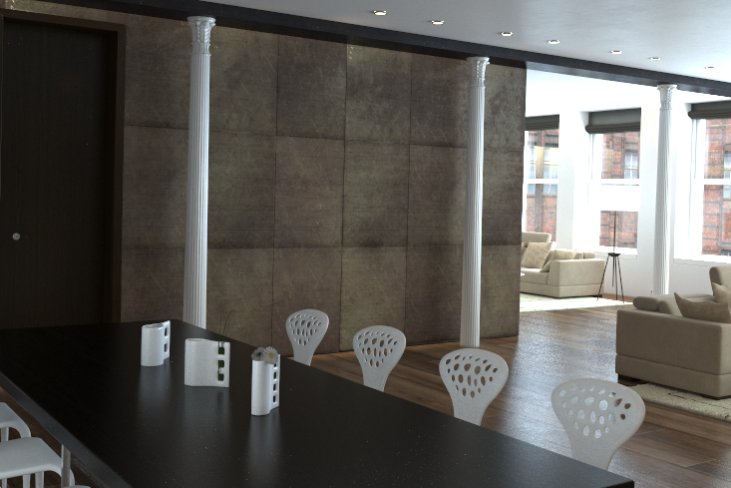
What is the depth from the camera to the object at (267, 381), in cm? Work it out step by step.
Edges: (265, 347), (265, 415)
True span across the line of sight: about 23.5 cm
Span in the image = 415 - 347 = 68 px
Focal length: about 880 px
Distance = focal length * true span / span in the image = 880 * 23.5 / 68 = 304.1 cm
